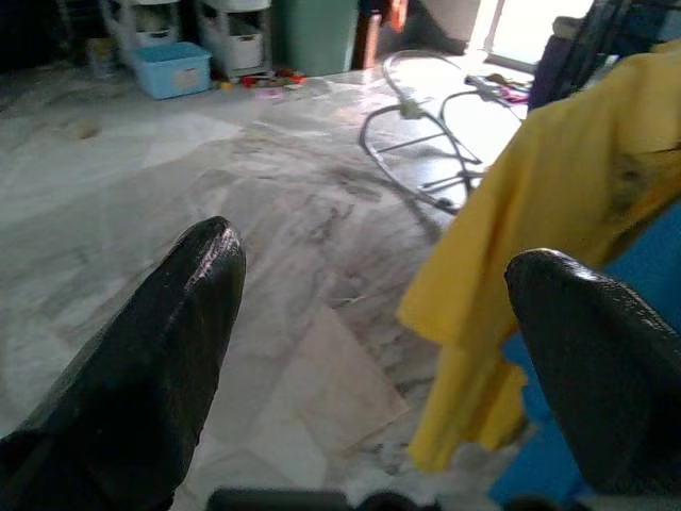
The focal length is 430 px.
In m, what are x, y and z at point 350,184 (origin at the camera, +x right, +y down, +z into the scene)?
(0.037, -0.224, 1.481)

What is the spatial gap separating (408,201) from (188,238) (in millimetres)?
1385

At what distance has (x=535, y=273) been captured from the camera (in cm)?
9.2

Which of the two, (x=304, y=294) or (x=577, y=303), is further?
(x=304, y=294)

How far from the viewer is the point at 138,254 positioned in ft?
3.688

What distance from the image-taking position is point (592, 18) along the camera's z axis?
0.920 m

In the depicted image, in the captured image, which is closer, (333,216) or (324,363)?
(324,363)

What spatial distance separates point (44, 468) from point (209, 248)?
0.043 m

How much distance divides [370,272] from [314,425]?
45.4cm

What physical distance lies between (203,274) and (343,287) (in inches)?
41.00

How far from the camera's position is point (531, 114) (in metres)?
0.358

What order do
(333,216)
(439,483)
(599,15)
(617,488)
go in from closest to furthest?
(617,488), (439,483), (599,15), (333,216)

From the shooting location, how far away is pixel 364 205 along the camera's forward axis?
139.4 cm

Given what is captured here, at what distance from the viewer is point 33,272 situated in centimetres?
105.0

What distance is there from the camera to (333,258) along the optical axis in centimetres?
119.6

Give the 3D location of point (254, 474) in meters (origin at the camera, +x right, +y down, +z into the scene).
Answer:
(-0.152, 0.401, 0.768)

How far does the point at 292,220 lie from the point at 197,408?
1231 millimetres

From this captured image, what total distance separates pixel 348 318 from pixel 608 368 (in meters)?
0.984

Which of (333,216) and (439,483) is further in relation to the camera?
(333,216)

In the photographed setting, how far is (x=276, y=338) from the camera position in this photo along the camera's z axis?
38.38 inches

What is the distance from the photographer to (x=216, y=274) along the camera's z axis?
80 mm

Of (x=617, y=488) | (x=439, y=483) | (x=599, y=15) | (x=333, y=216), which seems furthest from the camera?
(x=333, y=216)

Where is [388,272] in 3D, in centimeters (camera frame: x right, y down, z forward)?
(13.4, 6.0, 117.7)
